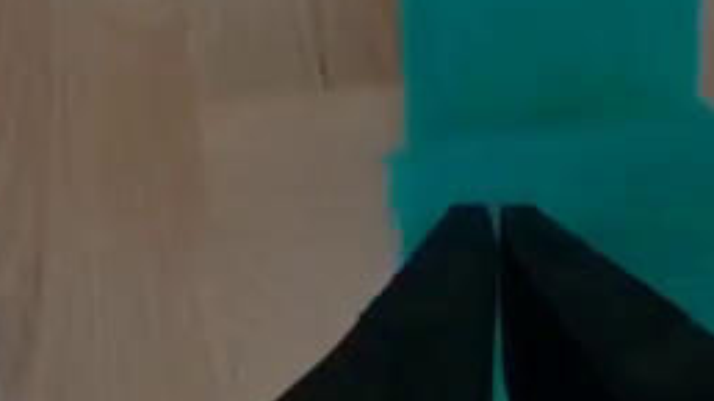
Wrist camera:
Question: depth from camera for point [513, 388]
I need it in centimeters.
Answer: 9cm

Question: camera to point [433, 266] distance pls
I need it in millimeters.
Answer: 87mm

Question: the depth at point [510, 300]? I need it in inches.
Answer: 4in

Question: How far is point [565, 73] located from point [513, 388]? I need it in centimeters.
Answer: 7cm

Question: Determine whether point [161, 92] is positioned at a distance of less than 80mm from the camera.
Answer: No

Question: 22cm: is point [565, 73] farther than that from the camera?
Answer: No

